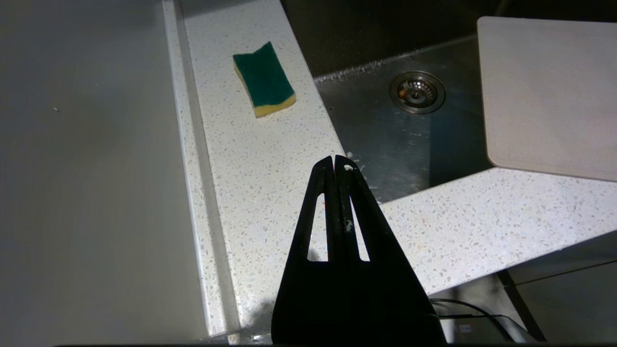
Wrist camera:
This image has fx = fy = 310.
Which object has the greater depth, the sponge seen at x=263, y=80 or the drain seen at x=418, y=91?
drain
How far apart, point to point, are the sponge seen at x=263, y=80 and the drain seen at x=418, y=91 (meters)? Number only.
0.407
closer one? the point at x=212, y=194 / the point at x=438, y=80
point at x=212, y=194
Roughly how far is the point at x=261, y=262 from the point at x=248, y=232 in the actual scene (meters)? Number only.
0.036
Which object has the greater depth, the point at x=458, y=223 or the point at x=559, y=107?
point at x=559, y=107
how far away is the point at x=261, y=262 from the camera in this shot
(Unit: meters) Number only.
0.321
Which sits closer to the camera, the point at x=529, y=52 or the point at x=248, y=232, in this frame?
point at x=248, y=232
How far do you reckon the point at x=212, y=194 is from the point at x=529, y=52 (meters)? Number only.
0.451
